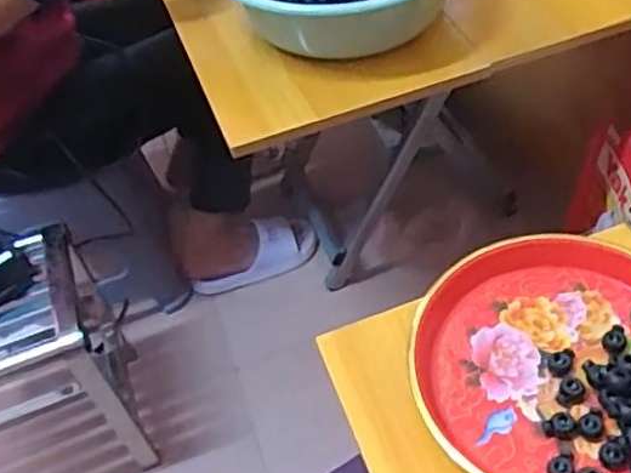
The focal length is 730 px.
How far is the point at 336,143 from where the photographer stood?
1.440 meters

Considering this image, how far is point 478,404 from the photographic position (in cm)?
51.2

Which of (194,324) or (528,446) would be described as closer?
(528,446)

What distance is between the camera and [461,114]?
4.031ft

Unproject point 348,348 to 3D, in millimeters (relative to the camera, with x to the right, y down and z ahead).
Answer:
(26, 86, 560)

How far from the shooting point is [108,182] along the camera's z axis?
3.033 feet

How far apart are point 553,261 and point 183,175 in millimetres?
852

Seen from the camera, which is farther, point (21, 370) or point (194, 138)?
point (194, 138)

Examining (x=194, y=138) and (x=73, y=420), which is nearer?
(x=73, y=420)

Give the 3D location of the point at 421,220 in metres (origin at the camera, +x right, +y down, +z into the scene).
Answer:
(0.197, -0.030, 1.336)

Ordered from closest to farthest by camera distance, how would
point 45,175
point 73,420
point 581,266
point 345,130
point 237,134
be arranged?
point 581,266 → point 237,134 → point 45,175 → point 73,420 → point 345,130

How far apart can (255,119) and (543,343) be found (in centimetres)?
37.9

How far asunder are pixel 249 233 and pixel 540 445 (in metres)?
0.749

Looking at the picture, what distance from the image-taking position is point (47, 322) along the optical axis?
0.841 m

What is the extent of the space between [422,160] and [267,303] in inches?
15.43

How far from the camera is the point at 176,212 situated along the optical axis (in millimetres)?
1118

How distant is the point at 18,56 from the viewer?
921 millimetres

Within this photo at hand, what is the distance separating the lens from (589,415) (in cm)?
48.2

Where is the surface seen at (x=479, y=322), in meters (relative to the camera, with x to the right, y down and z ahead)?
(0.128, 0.066, 0.558)

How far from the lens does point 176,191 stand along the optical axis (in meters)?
1.324

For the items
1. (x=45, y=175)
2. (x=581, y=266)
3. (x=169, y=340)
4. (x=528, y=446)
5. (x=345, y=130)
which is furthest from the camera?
(x=345, y=130)

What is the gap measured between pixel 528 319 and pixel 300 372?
0.585 metres

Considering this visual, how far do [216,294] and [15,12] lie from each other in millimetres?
565
